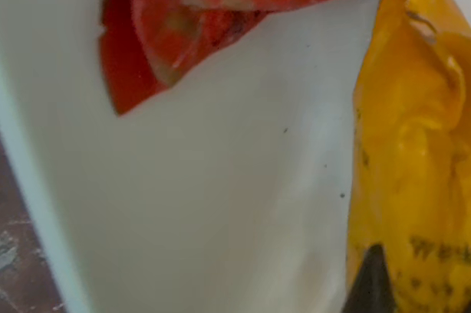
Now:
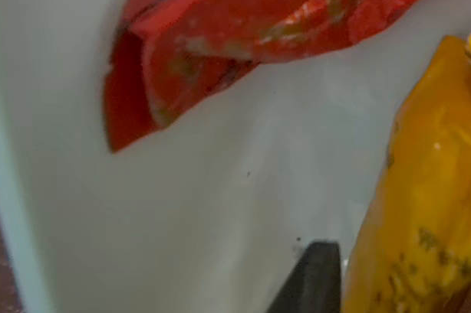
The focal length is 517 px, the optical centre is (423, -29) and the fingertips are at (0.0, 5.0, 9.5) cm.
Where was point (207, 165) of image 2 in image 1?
[243, 118]
